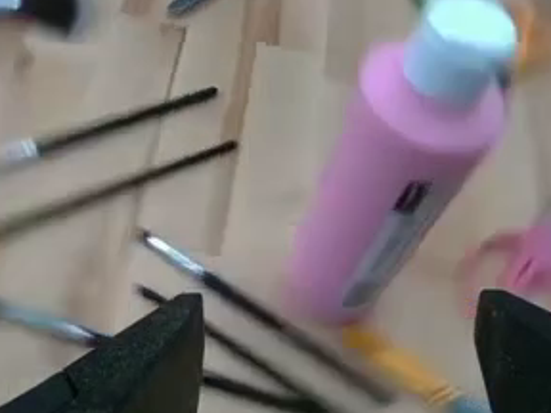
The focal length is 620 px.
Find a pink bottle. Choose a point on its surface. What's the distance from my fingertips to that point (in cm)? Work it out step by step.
Where the fingertips would meet: pixel (344, 316), depth: about 11.0 cm
Pink bottle: pixel (427, 109), depth: about 18.6 cm
Forward = object depth - fingertip depth = 18.6 - 11.0 = 7.6 cm
Right of the fingertips: about 3.2 cm
Down from the fingertips: about -4.9 cm
Straight-line distance = sqrt(forward^2 + right^2 + down^2) = sqrt(7.6^2 + 3.2^2 + (-4.9)^2) = 9.6 cm
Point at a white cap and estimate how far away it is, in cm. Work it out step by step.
Location: (462, 43)
Opposite edges: (417, 28), (507, 67)
Size in the image = sqrt((507 - 417)^2 + (67 - 28)^2) = 98 px
Actual size: about 2.8 cm
Depth = focal length * actual size / size in the image = 620 * 2.8 / 98 = 17.7 cm
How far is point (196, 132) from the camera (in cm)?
34.2
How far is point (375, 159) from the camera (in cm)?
20.1
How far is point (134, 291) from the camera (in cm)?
28.5
